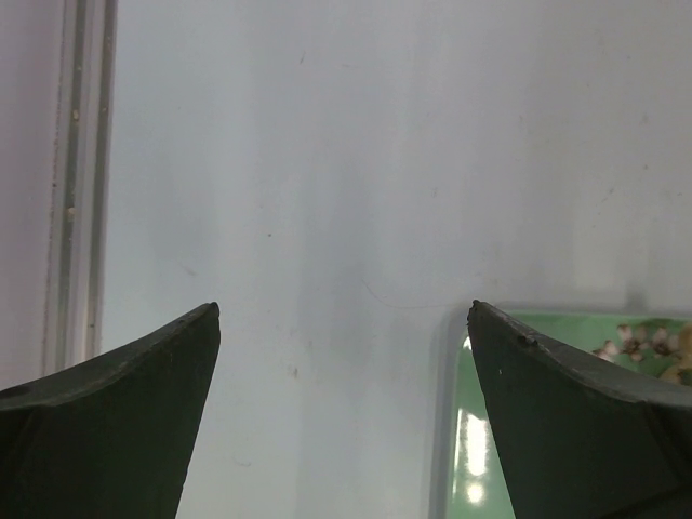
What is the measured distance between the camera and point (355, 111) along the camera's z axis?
39.5 cm

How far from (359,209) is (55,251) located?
0.938 ft

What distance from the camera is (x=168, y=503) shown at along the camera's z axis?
107 millimetres

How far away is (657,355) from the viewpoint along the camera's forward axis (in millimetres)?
431

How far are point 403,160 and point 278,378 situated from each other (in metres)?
0.23

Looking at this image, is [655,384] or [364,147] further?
[364,147]

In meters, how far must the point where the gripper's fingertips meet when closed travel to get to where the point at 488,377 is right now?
0.05

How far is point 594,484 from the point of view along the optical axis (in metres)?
0.08

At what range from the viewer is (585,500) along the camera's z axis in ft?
0.26

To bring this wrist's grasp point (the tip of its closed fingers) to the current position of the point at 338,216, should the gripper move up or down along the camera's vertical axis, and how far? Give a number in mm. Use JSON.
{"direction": "up", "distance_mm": 60}

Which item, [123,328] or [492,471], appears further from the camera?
[492,471]

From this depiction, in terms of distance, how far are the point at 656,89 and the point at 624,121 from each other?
0.167 feet

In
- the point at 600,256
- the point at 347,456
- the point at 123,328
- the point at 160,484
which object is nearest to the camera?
the point at 160,484

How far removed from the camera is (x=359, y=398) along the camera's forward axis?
396 mm

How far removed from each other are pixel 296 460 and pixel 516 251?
28.9cm

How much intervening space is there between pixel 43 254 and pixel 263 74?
0.863 feet

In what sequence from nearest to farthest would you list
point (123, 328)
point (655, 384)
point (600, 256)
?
1. point (655, 384)
2. point (123, 328)
3. point (600, 256)

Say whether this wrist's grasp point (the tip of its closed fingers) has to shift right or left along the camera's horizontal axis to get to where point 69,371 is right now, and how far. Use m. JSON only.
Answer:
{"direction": "left", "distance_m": 0.058}

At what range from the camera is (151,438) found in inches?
3.86

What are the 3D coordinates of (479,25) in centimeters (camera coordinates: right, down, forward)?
(12.7, -23.3, 41.0)

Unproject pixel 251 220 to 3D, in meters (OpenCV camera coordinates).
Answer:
(-0.089, -0.039, 0.383)

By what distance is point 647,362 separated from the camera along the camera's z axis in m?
0.43

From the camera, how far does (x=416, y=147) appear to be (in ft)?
1.32

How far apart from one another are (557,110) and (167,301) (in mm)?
418

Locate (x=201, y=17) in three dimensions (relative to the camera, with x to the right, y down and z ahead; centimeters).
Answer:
(-13.4, -22.1, 37.8)

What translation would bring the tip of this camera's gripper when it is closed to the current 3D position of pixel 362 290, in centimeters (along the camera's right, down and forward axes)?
(1.4, 0.8, 24.7)

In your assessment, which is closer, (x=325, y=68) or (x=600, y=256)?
(x=325, y=68)
